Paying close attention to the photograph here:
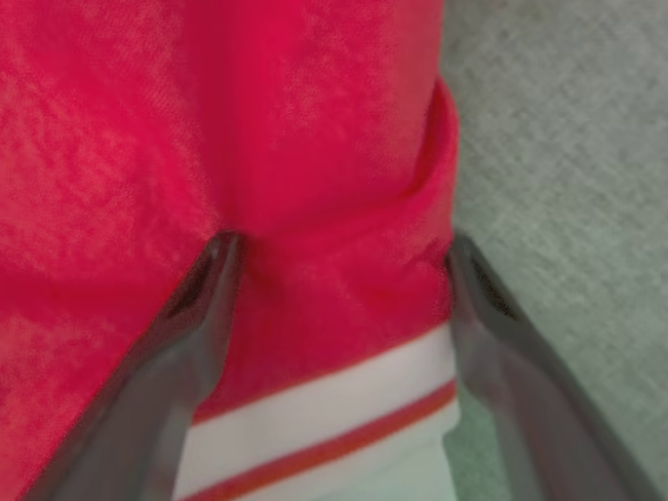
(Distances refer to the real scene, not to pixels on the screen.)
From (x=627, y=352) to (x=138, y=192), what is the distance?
11.0 cm

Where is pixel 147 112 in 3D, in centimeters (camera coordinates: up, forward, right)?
(3.0, 10.5, -4.0)

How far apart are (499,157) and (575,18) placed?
0.093ft

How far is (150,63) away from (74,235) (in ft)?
0.134

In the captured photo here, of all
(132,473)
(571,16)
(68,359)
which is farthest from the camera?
(68,359)

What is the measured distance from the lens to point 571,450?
0.065m

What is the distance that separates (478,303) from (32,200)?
9.4 centimetres

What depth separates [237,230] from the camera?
0.347 ft

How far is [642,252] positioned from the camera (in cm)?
10.0

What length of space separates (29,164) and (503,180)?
0.325 feet

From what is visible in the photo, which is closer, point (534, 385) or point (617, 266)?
point (534, 385)

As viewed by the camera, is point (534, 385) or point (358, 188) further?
point (358, 188)

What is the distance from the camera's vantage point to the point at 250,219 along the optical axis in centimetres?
10.5

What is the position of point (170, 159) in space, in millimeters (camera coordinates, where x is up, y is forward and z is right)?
(20, 106, -35)

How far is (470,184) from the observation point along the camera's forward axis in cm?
9.5

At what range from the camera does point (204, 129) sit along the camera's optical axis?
4.11 inches

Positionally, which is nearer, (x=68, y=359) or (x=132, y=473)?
(x=132, y=473)

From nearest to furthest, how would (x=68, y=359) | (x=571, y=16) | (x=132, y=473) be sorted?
(x=132, y=473), (x=571, y=16), (x=68, y=359)

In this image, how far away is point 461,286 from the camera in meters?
0.091

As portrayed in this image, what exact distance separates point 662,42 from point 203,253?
0.097 meters

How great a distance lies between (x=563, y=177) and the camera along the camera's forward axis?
0.095 m

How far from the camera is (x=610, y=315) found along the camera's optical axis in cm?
10.3

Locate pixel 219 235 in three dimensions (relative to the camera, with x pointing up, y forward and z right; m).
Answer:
(0.003, 0.105, -0.024)
